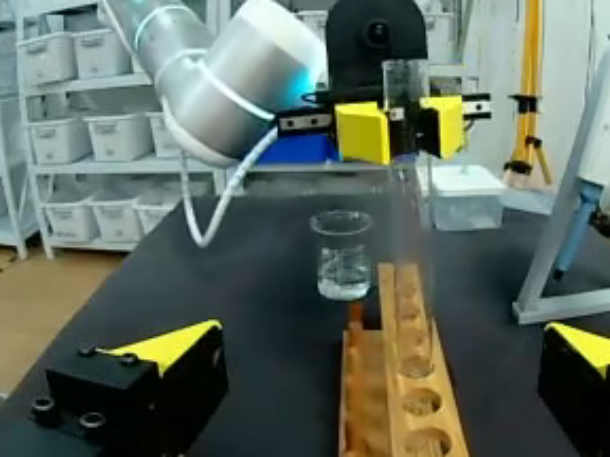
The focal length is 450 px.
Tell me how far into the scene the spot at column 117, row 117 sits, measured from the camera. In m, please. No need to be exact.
2.00 metres
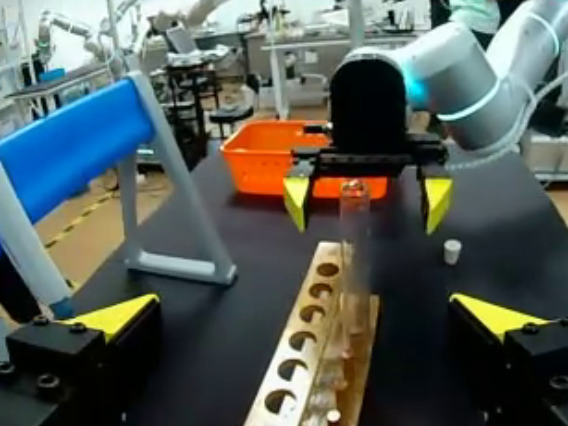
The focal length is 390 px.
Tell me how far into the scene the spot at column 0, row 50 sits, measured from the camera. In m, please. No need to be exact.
3.53 metres
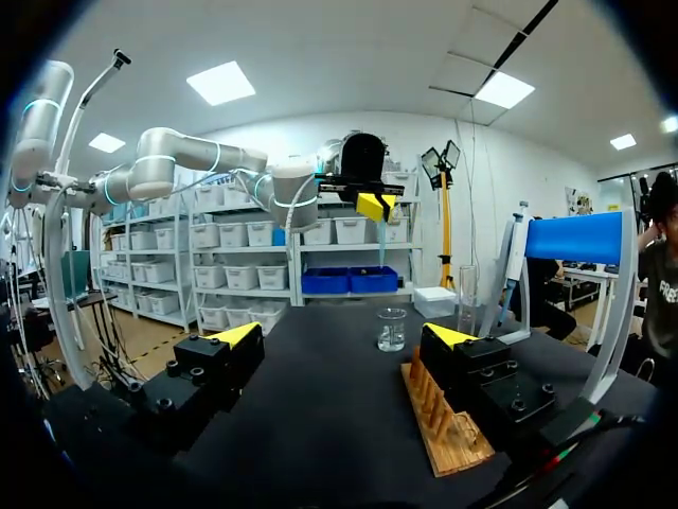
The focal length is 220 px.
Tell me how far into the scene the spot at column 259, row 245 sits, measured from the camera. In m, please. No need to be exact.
2.03 metres
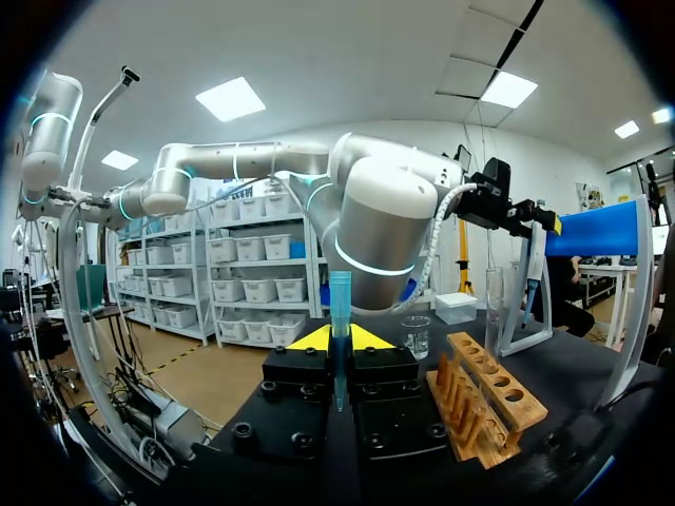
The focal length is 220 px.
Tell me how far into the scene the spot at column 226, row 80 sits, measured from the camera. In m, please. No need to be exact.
1.45 metres
